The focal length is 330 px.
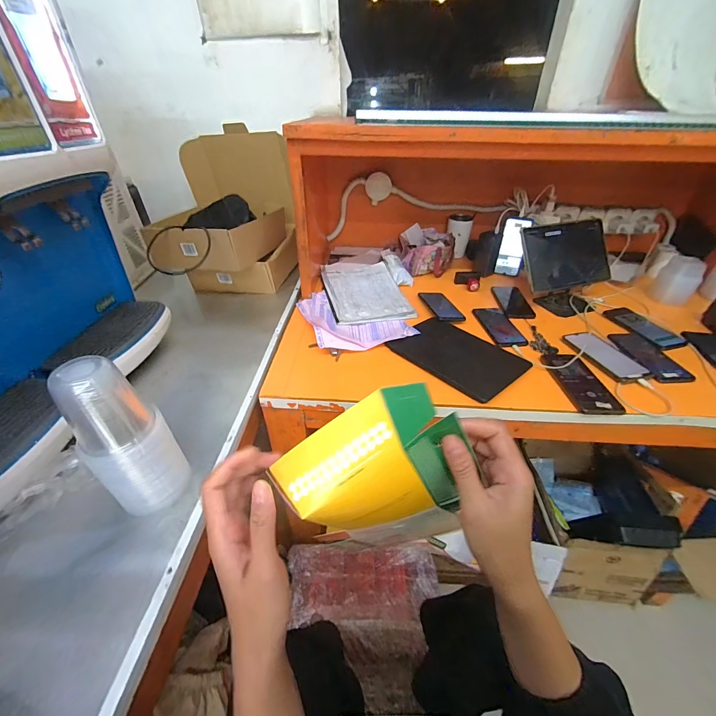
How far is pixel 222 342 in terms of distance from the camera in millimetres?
807

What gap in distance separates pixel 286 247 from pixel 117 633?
0.88m

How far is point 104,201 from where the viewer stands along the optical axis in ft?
2.96

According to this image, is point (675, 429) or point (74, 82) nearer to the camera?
point (74, 82)

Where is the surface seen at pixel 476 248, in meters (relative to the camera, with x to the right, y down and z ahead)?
(0.376, -0.347, 1.059)

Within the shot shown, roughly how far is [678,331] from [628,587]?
0.66 metres

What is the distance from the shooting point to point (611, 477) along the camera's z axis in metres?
0.97

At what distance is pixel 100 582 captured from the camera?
38.2 centimetres

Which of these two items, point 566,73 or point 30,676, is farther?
point 566,73

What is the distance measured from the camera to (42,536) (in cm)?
42.5

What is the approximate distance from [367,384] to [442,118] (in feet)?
1.88

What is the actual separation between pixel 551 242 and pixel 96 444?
111.2 centimetres

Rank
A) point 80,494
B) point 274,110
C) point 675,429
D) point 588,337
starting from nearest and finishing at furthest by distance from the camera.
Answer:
point 80,494 → point 675,429 → point 588,337 → point 274,110

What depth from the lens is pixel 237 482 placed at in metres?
0.27

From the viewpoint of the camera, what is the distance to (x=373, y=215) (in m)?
1.16

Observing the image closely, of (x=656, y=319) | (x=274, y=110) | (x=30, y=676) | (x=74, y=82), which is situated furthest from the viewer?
(x=274, y=110)

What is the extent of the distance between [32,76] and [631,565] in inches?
56.58

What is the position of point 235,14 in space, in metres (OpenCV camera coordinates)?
(-0.320, -0.899, 0.875)

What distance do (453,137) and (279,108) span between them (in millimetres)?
631

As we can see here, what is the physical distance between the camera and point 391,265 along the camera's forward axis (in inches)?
40.58

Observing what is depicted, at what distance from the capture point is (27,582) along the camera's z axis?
383mm

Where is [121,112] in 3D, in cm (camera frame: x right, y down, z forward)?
(-72.6, -75.3, 102.7)

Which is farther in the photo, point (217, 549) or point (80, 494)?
point (80, 494)
